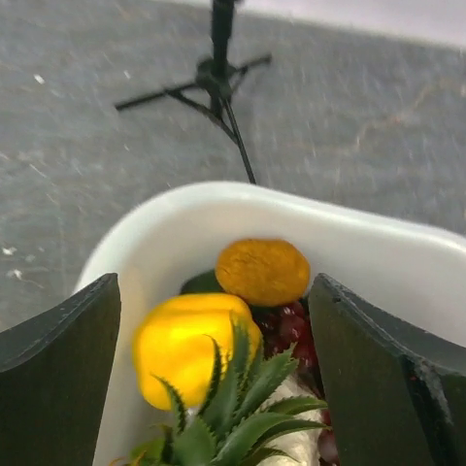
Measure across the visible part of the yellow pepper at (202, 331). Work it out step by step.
True size: about 9.3 cm
Endpoints: (140, 391), (238, 298)
Size in pixels = sqrt((238 - 140)^2 + (391 - 298)^2) = 135 px
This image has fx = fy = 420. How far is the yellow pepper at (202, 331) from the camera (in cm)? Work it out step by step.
Depth = focal length * true size / size in pixels = 420 * 9.3 / 135 = 28.9 cm
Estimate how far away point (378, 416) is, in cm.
8.5
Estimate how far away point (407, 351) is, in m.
0.08
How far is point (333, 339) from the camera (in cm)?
11.8
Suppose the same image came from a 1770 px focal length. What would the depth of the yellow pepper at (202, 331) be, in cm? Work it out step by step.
Depth = focal length * true size / size in pixels = 1770 * 9.3 / 135 = 121.9 cm
